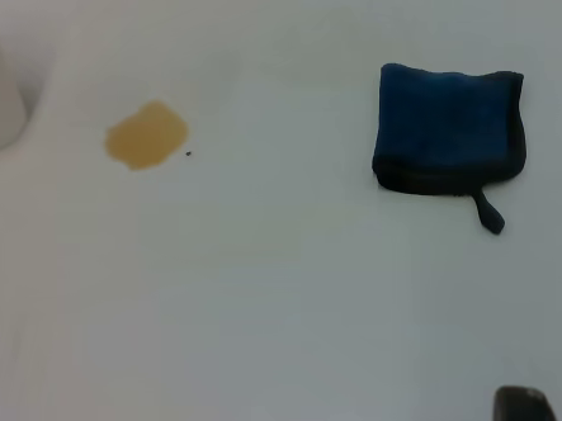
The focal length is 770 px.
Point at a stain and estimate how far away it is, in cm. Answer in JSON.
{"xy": [146, 135], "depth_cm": 60.5}
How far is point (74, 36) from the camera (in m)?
0.670
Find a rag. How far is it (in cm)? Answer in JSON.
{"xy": [448, 128], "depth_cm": 58.2}
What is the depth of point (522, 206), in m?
0.551
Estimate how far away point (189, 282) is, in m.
0.529
